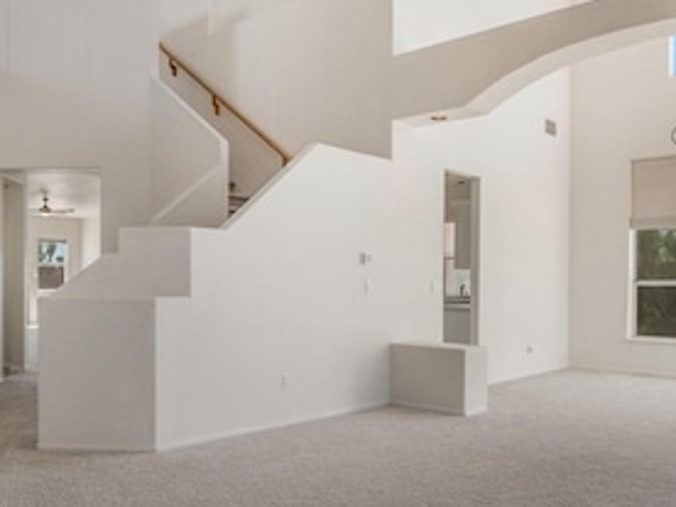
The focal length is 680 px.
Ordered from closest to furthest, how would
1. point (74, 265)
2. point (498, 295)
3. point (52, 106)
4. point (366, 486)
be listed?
point (366, 486), point (52, 106), point (498, 295), point (74, 265)

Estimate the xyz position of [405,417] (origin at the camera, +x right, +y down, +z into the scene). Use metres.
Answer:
(0.56, 1.51, 6.31)

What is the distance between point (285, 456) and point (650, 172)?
7.41 metres

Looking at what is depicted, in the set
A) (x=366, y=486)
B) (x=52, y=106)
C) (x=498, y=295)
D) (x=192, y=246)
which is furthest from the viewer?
(x=498, y=295)

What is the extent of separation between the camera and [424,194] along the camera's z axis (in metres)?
7.67

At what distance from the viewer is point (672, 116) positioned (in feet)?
32.7

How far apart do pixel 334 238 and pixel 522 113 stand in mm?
4282

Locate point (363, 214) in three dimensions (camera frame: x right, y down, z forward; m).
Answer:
(0.19, -0.37, 6.81)

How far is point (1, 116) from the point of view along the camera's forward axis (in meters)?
7.44

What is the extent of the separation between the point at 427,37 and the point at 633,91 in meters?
3.95

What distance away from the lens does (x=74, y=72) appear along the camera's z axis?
25.1ft

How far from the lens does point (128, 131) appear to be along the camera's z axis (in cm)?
771

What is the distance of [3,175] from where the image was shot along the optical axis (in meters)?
7.74

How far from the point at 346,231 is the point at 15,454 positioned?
11.7ft

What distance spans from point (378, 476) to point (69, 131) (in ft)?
18.0

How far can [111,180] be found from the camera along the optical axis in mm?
7658

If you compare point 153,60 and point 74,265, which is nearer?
point 153,60

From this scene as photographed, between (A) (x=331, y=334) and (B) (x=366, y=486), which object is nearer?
(B) (x=366, y=486)

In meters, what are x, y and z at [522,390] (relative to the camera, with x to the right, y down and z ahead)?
(2.03, 1.60, 8.22)

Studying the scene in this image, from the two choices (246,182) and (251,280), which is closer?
(251,280)

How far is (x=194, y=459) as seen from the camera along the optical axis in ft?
14.8

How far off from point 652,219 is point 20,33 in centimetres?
844

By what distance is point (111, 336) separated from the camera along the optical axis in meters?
4.68
